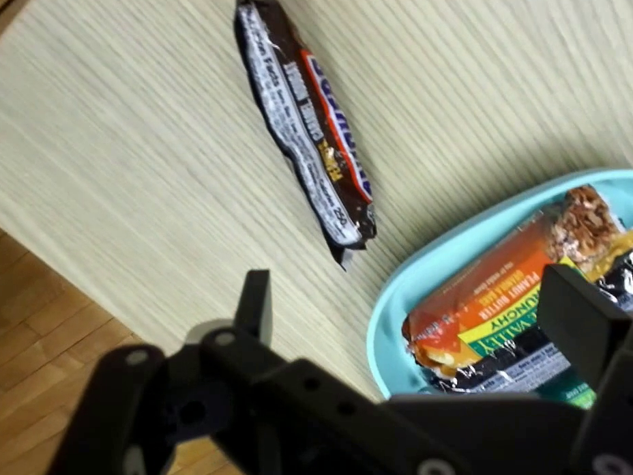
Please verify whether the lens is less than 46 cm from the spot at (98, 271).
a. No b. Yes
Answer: b
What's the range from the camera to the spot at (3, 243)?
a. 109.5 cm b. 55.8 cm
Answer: a
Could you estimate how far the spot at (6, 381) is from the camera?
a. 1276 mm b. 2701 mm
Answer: a
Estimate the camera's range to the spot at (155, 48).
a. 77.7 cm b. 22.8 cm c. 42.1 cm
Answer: b
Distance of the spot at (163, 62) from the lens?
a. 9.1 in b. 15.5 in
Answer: a
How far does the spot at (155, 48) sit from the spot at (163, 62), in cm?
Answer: 0.7 cm.
